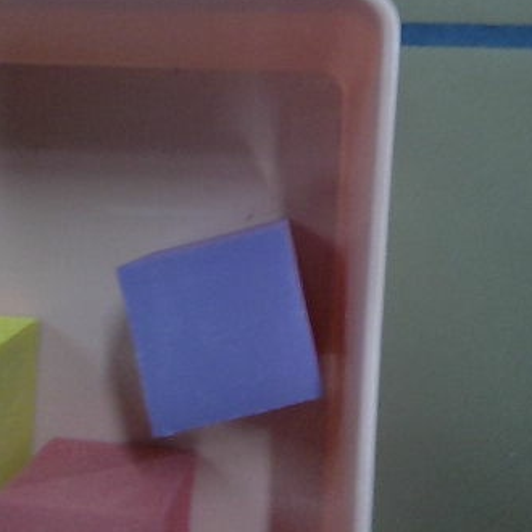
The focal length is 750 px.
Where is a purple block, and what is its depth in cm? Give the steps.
Location: (221, 332)
Endpoints: (202, 242), (238, 416)
Span in the image = √((238 − 202)² + (416 − 242)²) = 178 px
True span ≈ 6.1 cm
Distance = focal length × true span ÷ span in the image = 750 × 6.1 ÷ 178 = 25.7 cm
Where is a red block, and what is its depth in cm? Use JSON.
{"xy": [92, 505], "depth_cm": 26.7}
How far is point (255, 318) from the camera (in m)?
0.259
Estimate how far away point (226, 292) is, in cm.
25.9
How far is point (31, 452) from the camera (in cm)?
32.0
